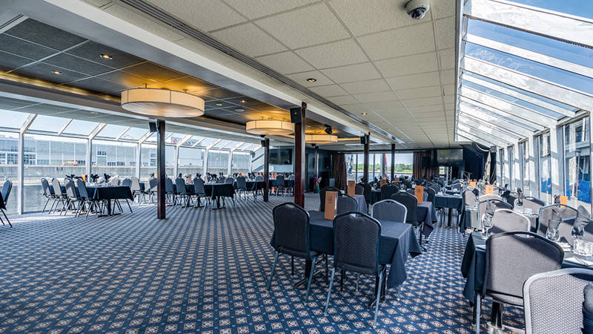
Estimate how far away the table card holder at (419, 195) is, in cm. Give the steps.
Edges: (419, 185), (419, 204)
Real size ≈ 35.9 cm
Size in pixels = 204 - 185 = 19 px
Focal length ≈ 290 px
Depth = focal length * real size / size in pixels = 290 * 35.9 / 19 = 547.9 cm
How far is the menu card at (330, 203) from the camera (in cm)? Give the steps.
Edges: (331, 190), (329, 220)
Real size ≈ 37.5 cm
Size in pixels = sqrt((331 - 329)^2 + (220 - 190)^2) = 30 px
Depth = focal length * real size / size in pixels = 290 * 37.5 / 30 = 362.5 cm
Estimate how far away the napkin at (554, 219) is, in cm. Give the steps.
Edges: (556, 209), (549, 228)
Real size ≈ 21.0 cm
Size in pixels = sqrt((556 - 549)^2 + (228 - 209)^2) = 20 px
Depth = focal length * real size / size in pixels = 290 * 21.0 / 20 = 304.5 cm
